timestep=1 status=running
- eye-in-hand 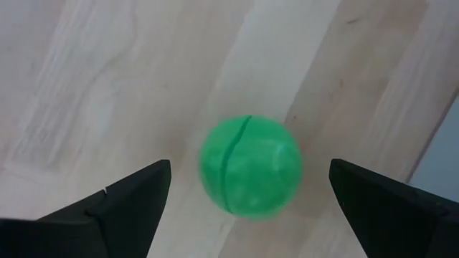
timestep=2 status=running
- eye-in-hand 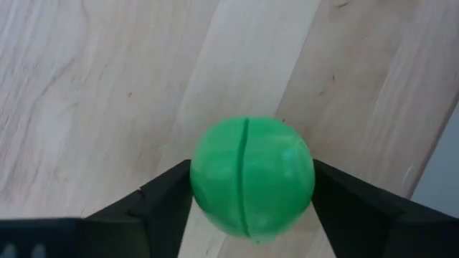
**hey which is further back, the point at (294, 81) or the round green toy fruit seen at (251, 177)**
point at (294, 81)

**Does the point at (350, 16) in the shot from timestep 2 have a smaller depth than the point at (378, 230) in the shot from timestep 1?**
no

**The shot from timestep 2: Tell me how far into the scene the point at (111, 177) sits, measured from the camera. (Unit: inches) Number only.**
4.5

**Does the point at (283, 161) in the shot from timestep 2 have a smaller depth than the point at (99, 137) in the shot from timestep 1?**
yes

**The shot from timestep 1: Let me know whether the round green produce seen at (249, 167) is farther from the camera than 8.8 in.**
no

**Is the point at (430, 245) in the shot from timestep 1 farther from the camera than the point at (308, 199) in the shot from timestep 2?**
no

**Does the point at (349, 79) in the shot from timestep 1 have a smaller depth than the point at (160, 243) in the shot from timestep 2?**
no

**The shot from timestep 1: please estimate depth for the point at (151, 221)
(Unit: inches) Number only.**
3.4

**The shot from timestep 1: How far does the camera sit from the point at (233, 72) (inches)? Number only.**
5.1

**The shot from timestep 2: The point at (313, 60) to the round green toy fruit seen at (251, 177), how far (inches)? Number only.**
2.7

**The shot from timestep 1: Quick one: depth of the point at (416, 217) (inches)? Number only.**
2.5

